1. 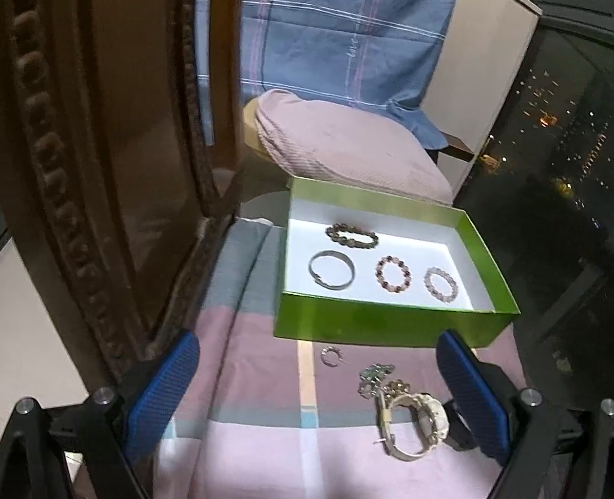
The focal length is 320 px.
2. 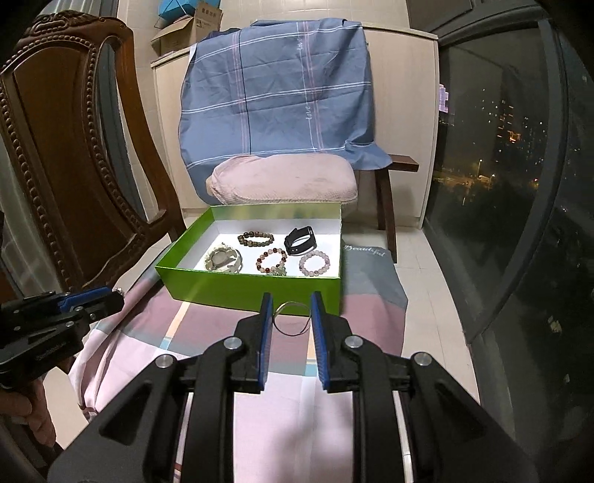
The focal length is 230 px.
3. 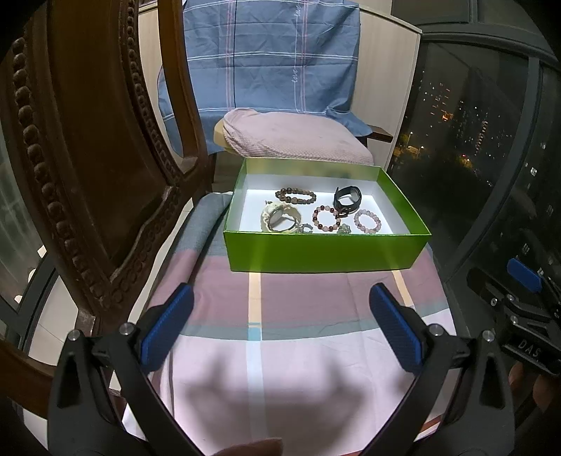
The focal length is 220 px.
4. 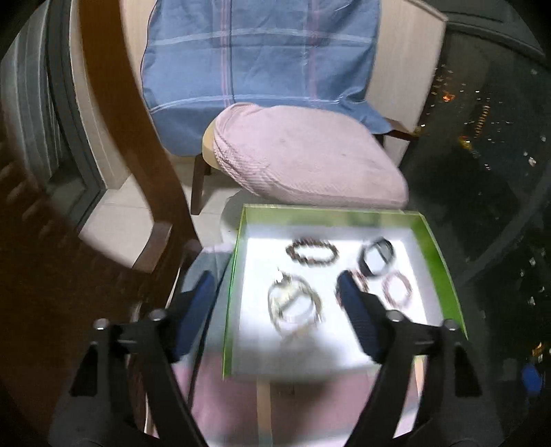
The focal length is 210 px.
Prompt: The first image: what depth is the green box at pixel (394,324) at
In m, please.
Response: 0.298 meters

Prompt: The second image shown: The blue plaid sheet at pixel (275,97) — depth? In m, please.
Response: 0.909 meters

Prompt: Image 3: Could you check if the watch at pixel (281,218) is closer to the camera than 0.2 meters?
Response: nope

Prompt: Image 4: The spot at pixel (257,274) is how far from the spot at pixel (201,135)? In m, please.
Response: 0.607 meters

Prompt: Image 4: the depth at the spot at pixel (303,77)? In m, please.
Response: 0.705 meters

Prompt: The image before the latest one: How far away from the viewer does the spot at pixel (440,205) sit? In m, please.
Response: 0.799 meters

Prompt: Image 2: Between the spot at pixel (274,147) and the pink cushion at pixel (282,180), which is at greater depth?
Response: the spot at pixel (274,147)

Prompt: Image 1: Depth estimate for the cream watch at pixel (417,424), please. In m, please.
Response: 0.264 meters

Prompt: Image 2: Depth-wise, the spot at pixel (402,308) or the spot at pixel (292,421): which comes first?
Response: the spot at pixel (292,421)

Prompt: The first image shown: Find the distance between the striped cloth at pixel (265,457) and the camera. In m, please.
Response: 0.219 meters

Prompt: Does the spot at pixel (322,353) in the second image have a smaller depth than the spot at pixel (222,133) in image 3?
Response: yep

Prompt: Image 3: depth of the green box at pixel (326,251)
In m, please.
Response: 0.255 meters

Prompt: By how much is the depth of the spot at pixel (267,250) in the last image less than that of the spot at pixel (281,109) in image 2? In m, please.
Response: 0.630 meters

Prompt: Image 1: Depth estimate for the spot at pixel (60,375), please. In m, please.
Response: 0.215 meters

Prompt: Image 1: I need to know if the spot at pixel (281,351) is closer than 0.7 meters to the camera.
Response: yep

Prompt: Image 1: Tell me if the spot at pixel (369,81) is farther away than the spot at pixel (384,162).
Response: yep

